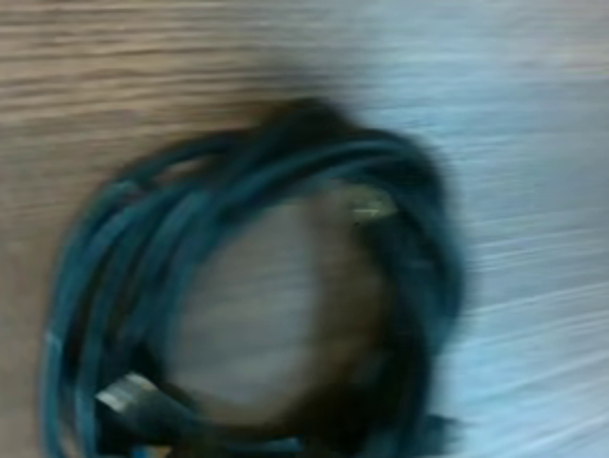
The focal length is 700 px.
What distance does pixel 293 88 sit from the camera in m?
0.204

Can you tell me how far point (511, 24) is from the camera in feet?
0.780

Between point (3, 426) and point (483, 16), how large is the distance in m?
0.194

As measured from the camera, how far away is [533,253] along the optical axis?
10.64 inches

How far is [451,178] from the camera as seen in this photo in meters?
0.241

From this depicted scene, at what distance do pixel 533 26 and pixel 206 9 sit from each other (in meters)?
0.120

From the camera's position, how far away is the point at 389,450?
0.239m

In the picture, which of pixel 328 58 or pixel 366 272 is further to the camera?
pixel 366 272

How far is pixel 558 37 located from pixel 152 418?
18.8 cm

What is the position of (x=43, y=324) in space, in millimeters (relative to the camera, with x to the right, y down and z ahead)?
(-71, 26, 184)

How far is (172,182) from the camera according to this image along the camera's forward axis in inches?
7.45

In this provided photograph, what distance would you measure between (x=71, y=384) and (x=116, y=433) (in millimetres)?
19

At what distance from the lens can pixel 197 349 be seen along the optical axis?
0.209 m

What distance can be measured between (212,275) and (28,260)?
0.053 m

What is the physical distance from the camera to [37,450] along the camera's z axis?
0.192 metres

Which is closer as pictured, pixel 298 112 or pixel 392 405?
pixel 298 112

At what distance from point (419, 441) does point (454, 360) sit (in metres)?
0.035

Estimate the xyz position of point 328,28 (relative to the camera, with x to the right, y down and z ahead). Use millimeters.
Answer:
(7, -59, 204)

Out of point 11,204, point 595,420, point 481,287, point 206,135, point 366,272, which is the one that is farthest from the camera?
point 595,420

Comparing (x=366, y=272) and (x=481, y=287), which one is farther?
(x=481, y=287)

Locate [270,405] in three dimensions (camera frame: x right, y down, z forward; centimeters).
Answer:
(-1.1, 5.8, 22.8)

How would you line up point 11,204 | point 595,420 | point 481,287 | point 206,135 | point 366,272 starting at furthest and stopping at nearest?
point 595,420, point 481,287, point 366,272, point 206,135, point 11,204

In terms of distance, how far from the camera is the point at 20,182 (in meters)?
0.173
